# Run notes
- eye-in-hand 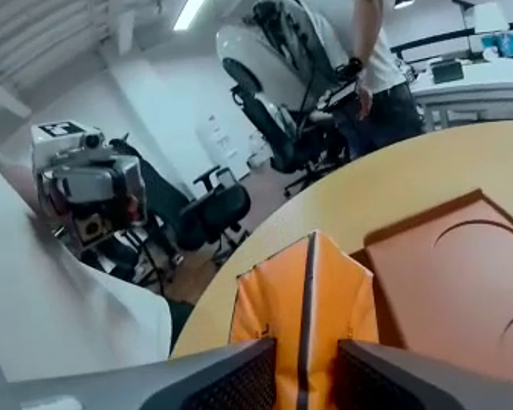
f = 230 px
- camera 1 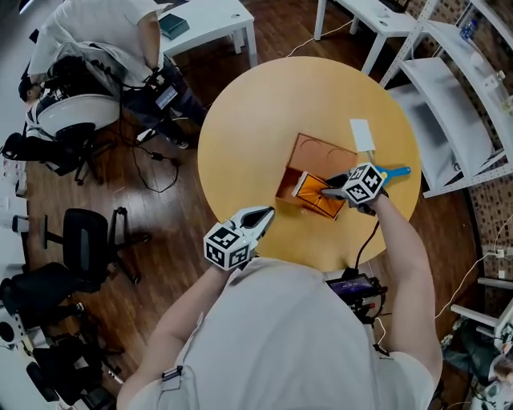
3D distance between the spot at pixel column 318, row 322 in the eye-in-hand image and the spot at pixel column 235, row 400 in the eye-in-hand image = 0.051 m
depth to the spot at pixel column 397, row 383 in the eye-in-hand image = 0.052 m
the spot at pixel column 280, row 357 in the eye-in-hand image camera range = 0.098 m
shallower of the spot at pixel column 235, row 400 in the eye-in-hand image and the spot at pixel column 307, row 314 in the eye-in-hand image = The spot at pixel column 235, row 400 in the eye-in-hand image
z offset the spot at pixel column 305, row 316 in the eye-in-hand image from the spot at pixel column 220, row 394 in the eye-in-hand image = 0.033 m
